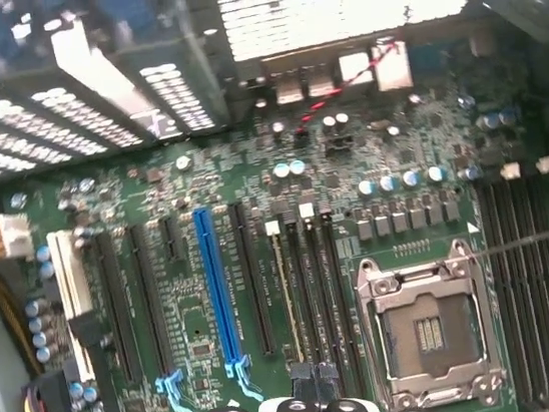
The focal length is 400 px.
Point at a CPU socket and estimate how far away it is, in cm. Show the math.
Position in the image: (427, 321)
Edges: (415, 265), (443, 403)
Span in the image = √((443 - 415)² + (403 - 265)²) = 141 px
Actual span ≈ 8.4 cm
Depth = focal length · actual span / span in the image = 400 · 8.4 / 141 = 23.8 cm
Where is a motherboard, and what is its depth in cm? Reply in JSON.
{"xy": [381, 241], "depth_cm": 23.5}
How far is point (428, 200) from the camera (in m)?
0.234
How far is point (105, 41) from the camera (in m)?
0.123
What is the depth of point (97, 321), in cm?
22.2
